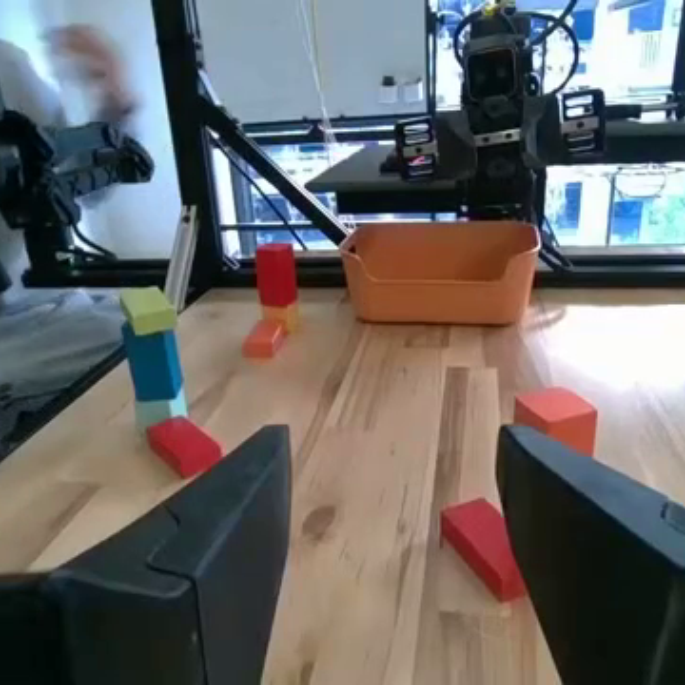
1. Would shifting the red block at (470, 522) to the left, in the camera's view, reduce its clearance from the green block at (149, 313)? Answer in JSON.
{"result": "yes"}
2. A lid slides in horizontally and hides the orange block at (550, 410) only after hiding the green block at (149, 313). From which side of the image does it enter: right or left? Answer in JSON.
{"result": "left"}
3. If pixel rows were numbered from the bottom of the photo upward, which of the green block at (149, 313) or the red block at (470, 522) would sit on a lower-numbered row? Answer in JSON.
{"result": "the red block"}
